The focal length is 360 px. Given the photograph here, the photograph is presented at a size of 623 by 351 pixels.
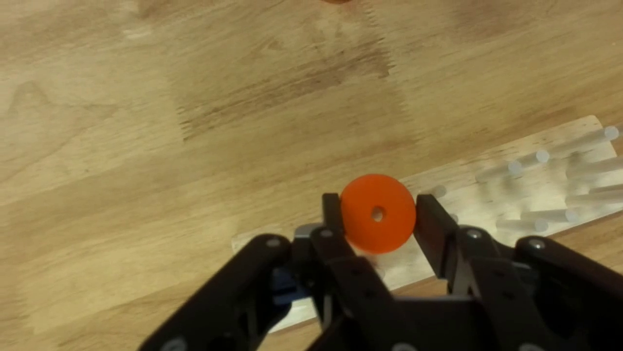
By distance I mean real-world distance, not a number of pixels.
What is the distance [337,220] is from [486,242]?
0.175ft

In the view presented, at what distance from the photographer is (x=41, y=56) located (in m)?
0.22

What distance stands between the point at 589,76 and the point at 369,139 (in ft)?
0.46

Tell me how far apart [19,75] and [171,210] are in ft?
0.43

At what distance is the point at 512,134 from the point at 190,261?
0.20 meters

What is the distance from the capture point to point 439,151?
0.21 meters

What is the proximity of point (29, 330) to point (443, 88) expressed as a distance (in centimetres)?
27.3

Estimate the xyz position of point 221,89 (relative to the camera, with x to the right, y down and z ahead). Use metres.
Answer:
(-0.056, -0.054, 0.219)

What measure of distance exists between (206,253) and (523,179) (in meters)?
0.18

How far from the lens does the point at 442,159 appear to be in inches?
8.31

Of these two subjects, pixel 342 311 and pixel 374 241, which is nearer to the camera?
pixel 342 311

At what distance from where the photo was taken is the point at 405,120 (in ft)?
0.70

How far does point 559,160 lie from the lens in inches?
7.66

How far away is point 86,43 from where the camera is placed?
0.22 metres

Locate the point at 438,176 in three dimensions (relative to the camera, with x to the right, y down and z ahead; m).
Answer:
(0.070, 0.000, 0.199)

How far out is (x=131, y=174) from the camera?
0.21m

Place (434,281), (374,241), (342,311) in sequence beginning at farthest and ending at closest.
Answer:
(434,281) > (374,241) > (342,311)

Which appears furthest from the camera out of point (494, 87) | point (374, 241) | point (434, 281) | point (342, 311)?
point (494, 87)

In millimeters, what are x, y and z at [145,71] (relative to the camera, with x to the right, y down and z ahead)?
(-103, -65, 221)

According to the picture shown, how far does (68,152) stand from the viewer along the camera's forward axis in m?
0.21

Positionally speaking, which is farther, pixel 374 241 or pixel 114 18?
pixel 114 18

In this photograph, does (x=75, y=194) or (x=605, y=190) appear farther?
(x=75, y=194)

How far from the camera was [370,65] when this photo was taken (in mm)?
220
